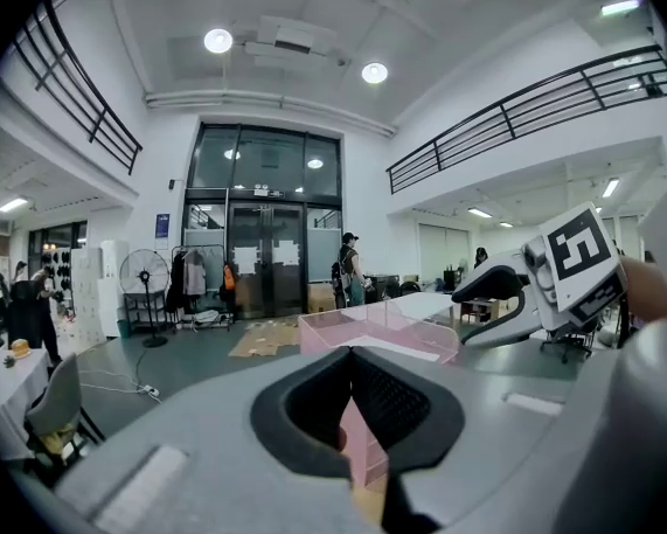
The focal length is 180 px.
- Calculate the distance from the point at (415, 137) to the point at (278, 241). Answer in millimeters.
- Approx. 3909 mm
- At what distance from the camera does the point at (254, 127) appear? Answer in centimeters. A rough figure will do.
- Approx. 323 cm
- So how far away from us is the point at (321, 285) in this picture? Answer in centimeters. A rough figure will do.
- Approx. 354 cm
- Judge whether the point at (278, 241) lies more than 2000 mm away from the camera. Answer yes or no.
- Yes
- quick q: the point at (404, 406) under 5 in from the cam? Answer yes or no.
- Yes
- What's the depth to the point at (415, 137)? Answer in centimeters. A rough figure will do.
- Approx. 322 cm
